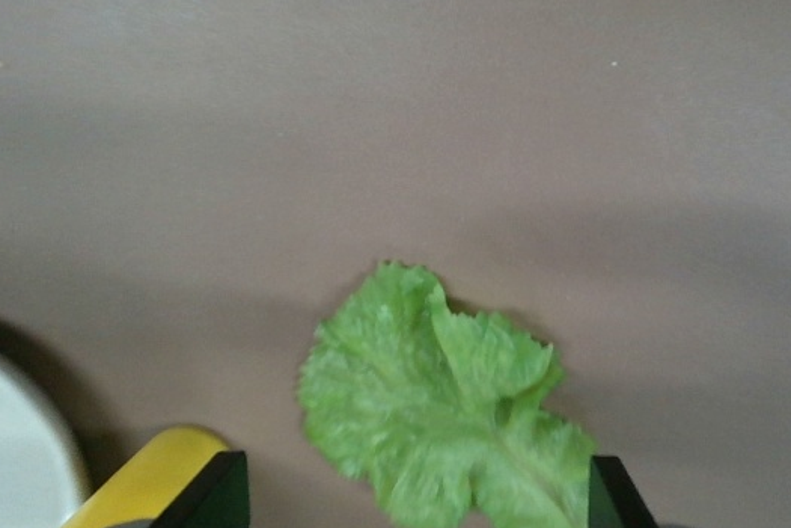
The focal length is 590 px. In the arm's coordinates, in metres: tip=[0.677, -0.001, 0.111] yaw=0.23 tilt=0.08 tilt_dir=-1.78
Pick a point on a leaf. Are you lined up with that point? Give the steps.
Leaf: at (419, 396)
Spot straight below the gripper: (442, 351)
Gap right in the picture ≈ -0.012 m
Gap up in the picture ≈ -0.024 m
Picture right, in the arm's axes = (cos(yaw), sin(yaw)) = (cos(0.23), sin(0.23)) = (0.974, 0.228)
Picture up, in the arm's axes = (-sin(yaw), cos(yaw)) = (-0.228, 0.974)
Move = gap right · picture right + gap up · picture up = -0.012 · (0.974, 0.228) + (-0.024) · (-0.228, 0.974) = (-0.006, -0.026) m
Target = tip + move = (0.677, -0.001) + (-0.006, -0.026) = (0.671, -0.027) m
Length of the move = √((-0.006)² + (-0.026)²) = 0.027 m
Lined up (within 0.02 m)? 0.027 ≥ 0.02, so no
